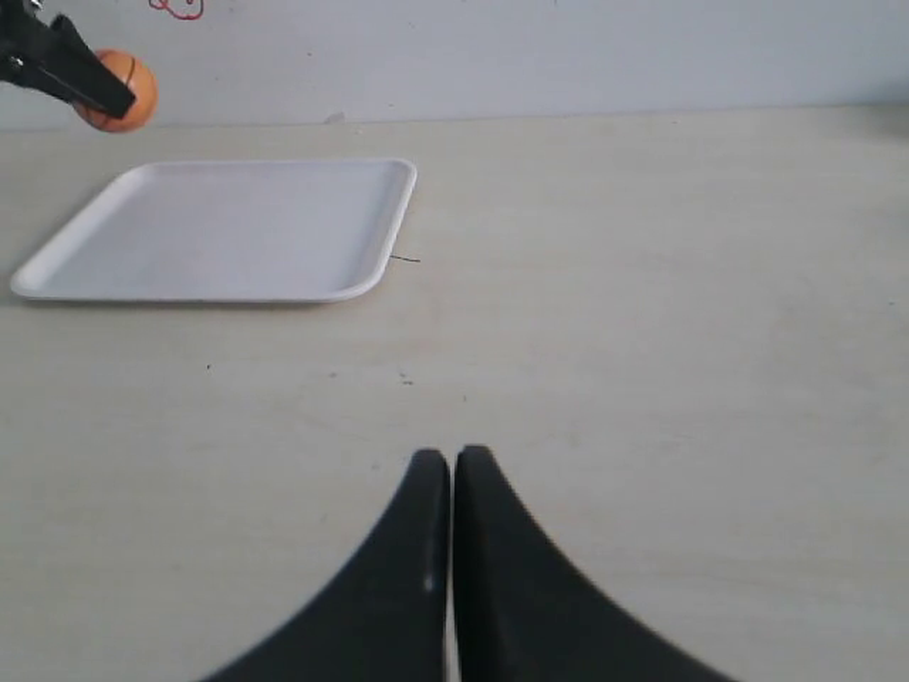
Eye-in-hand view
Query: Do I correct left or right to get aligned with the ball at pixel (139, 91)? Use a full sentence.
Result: Relative to my fingers, the ball at pixel (139, 91) is on my left.
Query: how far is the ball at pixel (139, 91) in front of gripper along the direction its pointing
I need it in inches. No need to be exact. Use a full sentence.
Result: The forward distance from the fingertips along the gripper's pointing direction to the ball at pixel (139, 91) is 15 in.
